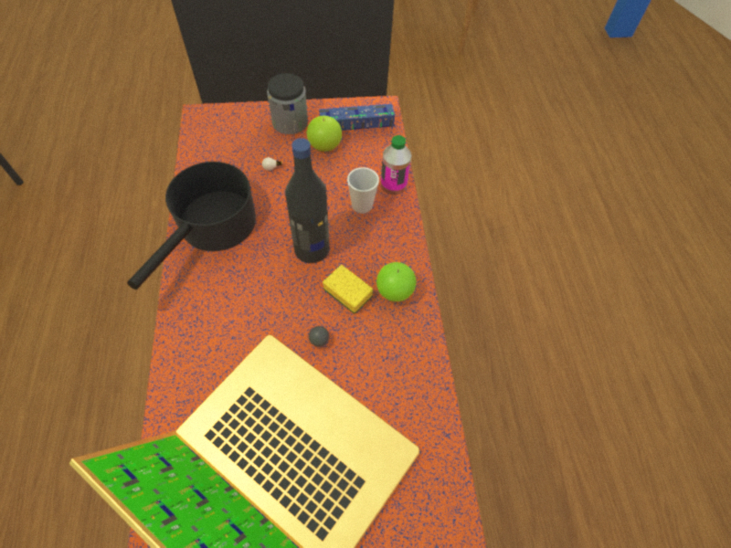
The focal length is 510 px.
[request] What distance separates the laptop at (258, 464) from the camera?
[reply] The camera depth at the laptop at (258, 464) is 0.84 m.
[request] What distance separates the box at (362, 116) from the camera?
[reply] The camera depth at the box at (362, 116) is 1.25 m.
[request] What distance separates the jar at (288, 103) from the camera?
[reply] The camera depth at the jar at (288, 103) is 1.18 m.
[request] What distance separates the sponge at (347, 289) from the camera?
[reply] The camera depth at the sponge at (347, 289) is 1.00 m.
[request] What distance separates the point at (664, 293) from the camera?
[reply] The camera depth at the point at (664, 293) is 1.85 m.
